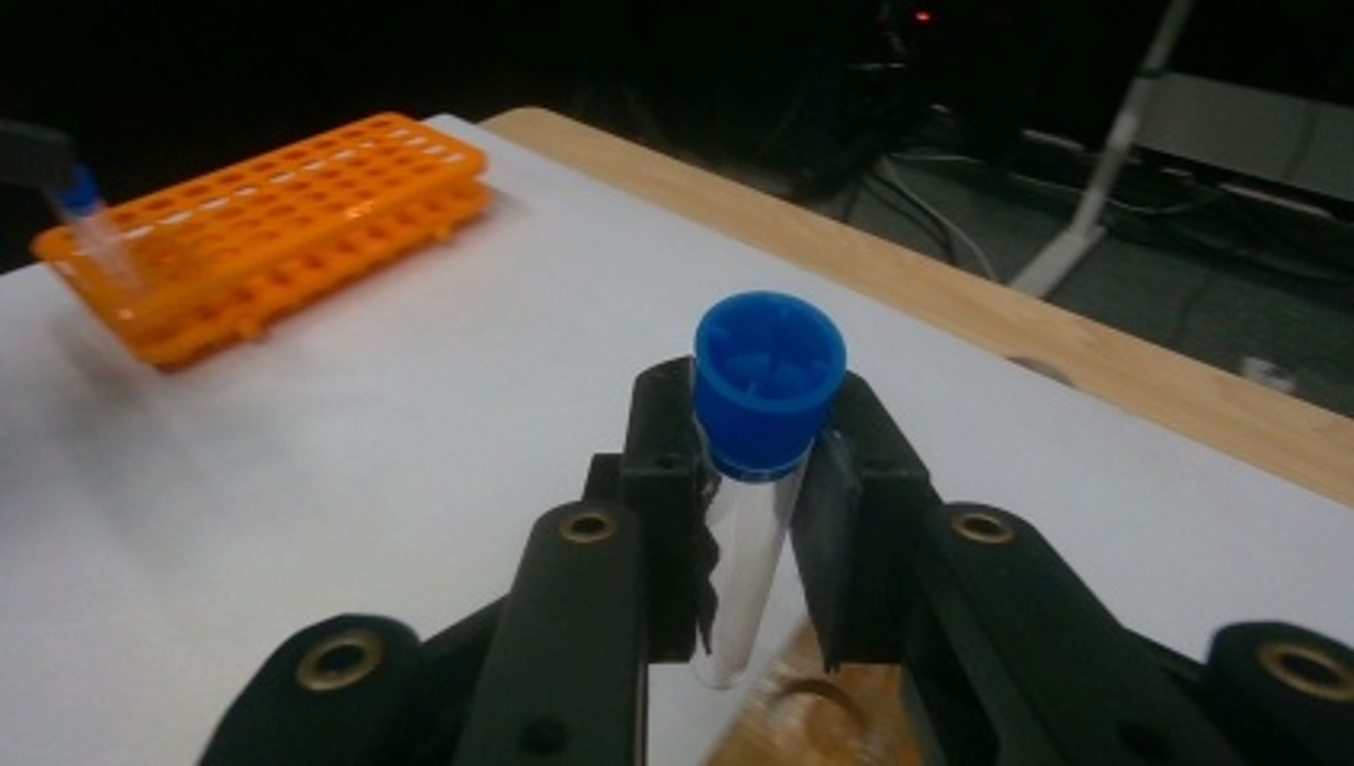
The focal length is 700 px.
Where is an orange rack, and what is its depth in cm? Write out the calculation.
Location: (250, 237)
Edges: (91, 305), (482, 167)
Size in the image = √((482 - 91)² + (305 - 167)²) = 415 px
Real size ≈ 23.1 cm
Depth = focal length × real size / size in the image = 700 × 23.1 / 415 = 39.0 cm
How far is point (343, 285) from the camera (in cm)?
44.4
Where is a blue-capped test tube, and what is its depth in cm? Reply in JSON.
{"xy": [768, 343], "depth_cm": 8.7}
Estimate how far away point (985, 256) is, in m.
1.566
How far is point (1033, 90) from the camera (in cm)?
144.5
